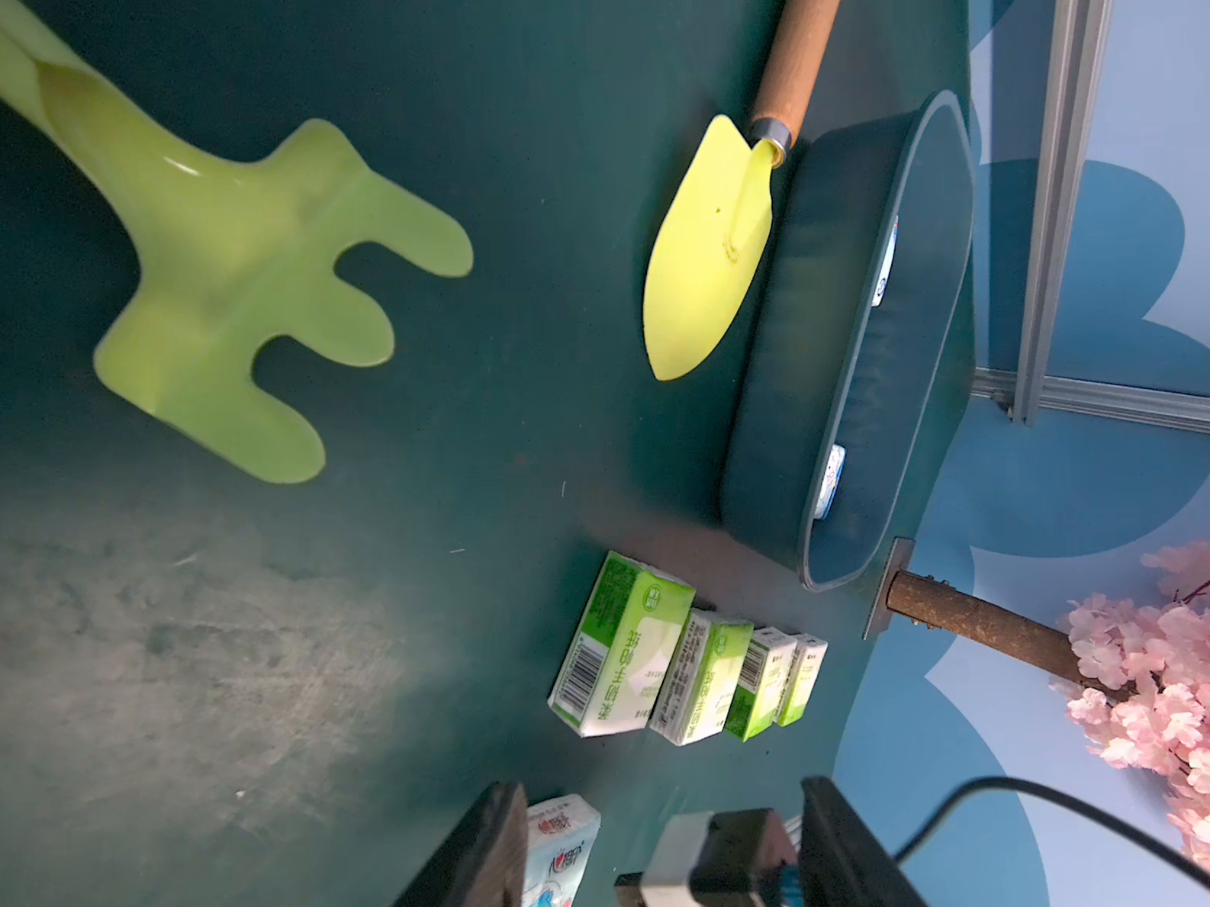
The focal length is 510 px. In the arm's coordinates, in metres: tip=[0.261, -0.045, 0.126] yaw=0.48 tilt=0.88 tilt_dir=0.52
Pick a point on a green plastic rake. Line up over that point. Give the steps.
Green plastic rake: pixel (235, 291)
Going straight down, the gripper lands at: (385, 556)
Gap right in the image ≈ -0.018 m
Gap up in the image ≈ 0.075 m
Image right, in the arm's axes = (cos(yaw), sin(yaw)) = (cos(0.48), sin(0.48)) = (0.887, 0.462)
Image up, in the arm's axes = (-sin(yaw), cos(yaw)) = (-0.462, 0.887)
Move = gap right * image right + gap up * image up = -0.018 * (0.887, 0.462) + 0.075 * (-0.462, 0.887) = (-0.051, 0.058) m
New position = tip + move = (0.261, -0.045) + (-0.051, 0.058) = (0.210, 0.013) m
Length of the move = sqrt((-0.051)^2 + 0.058^2) = 0.077 m
Lined up to begin with (within 0.02 m)? 0.077 >= 0.02, so no
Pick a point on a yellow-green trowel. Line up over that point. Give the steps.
Yellow-green trowel: pixel (708, 246)
Going straight down, the gripper lands at: (385, 556)
Gap right in the image ≈ 0.152 m
Gap up in the image ≈ 0.081 m
Image right, in the arm's axes = (cos(yaw), sin(yaw)) = (cos(0.48), sin(0.48)) = (0.887, 0.462)
Image up, in the arm's axes = (-sin(yaw), cos(yaw)) = (-0.462, 0.887)
Move = gap right * image right + gap up * image up = 0.152 * (0.887, 0.462) + 0.081 * (-0.462, 0.887) = (0.097, 0.142) m
New position = tip + move = (0.261, -0.045) + (0.097, 0.142) = (0.358, 0.097) m
Length of the move = sqrt(0.097^2 + 0.142^2) = 0.172 m
Lined up to begin with (within 0.02 m)? 0.172 >= 0.02, so no
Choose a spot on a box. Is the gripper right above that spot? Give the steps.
Box: pixel (815, 318)
Going straight down, the gripper lands at: (385, 556)
Gap right in the image ≈ 0.202 m
Gap up in the image ≈ 0.049 m
Image right, in the arm's axes = (cos(yaw), sin(yaw)) = (cos(0.48), sin(0.48)) = (0.887, 0.462)
Image up, in the arm's axes = (-sin(yaw), cos(yaw)) = (-0.462, 0.887)
Move = gap right * image right + gap up * image up = 0.202 * (0.887, 0.462) + 0.049 * (-0.462, 0.887) = (0.157, 0.137) m
New position = tip + move = (0.261, -0.045) + (0.157, 0.137) = (0.418, 0.092) m
Length of the move = sqrt(0.157^2 + 0.137^2) = 0.208 m
Lined up (within 0.02 m)? 0.208 >= 0.02, so no
